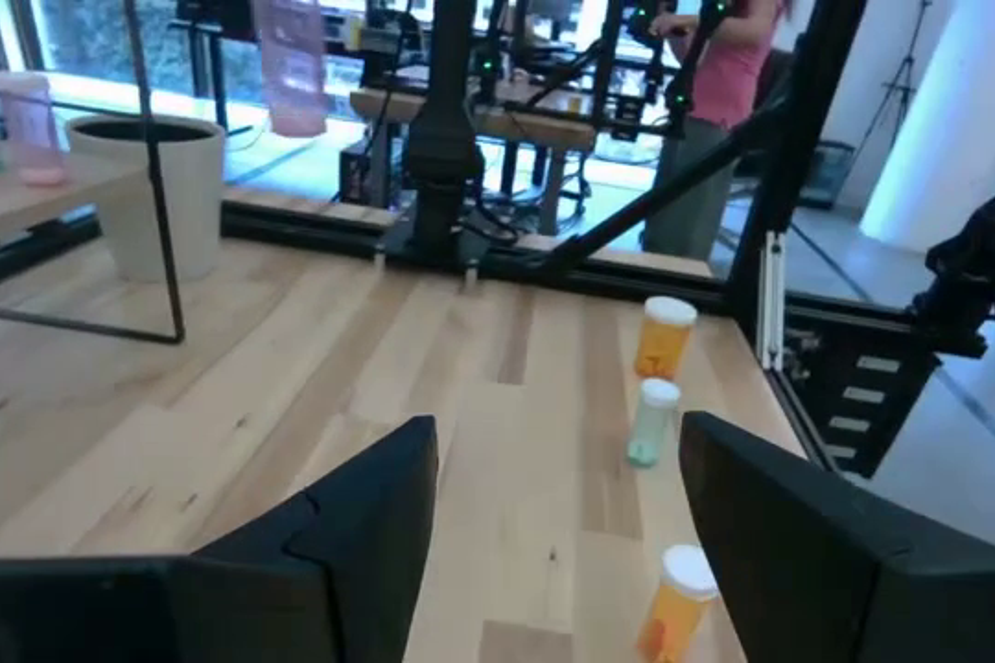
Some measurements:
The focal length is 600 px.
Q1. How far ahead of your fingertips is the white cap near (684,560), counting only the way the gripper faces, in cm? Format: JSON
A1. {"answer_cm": 12.9}

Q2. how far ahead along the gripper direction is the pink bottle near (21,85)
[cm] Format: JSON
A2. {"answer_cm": 26.7}

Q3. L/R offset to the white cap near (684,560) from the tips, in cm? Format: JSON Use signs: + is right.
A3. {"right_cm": 7.4}

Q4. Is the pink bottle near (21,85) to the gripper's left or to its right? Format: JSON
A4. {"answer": "left"}

